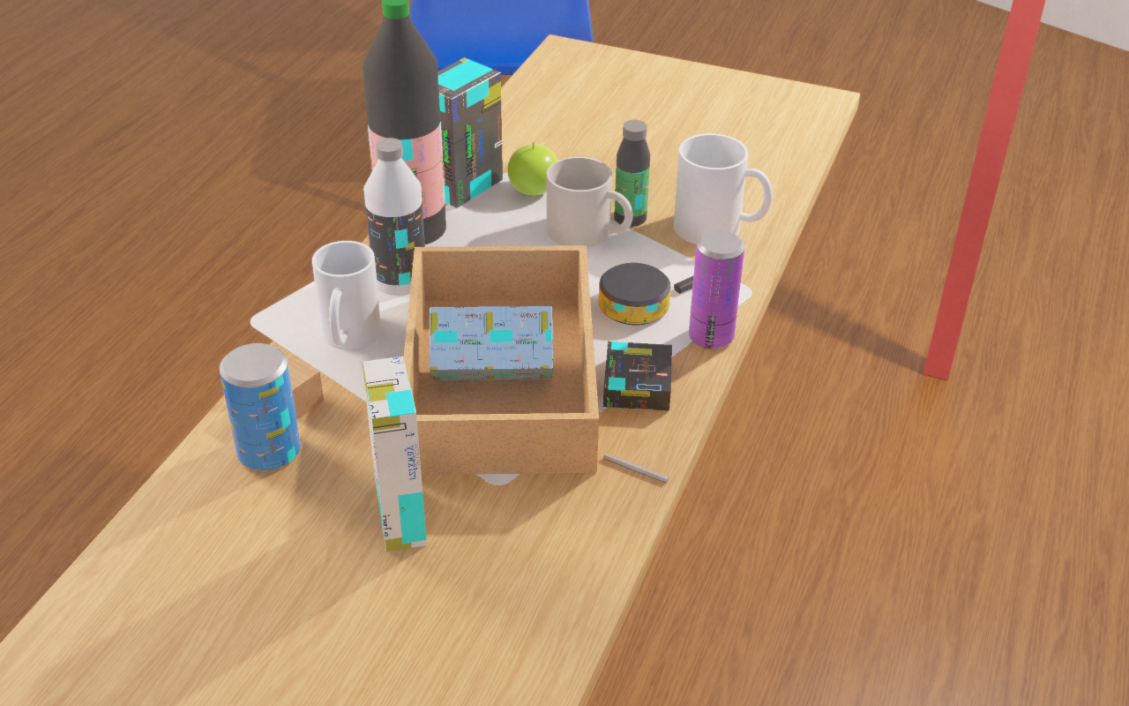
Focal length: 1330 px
[request] Of the box at (470, 130) and the can at (715, 289), which has the smaller depth?
[reply] can
[request] Of the mug at (347, 295) and the spot at pixel (1097, 461), which has the smaller depth?
[reply] mug at (347, 295)
[request] Of the spot at pixel (246, 388) and the spot at pixel (821, 333), which has the smaller depth?
[reply] spot at pixel (246, 388)
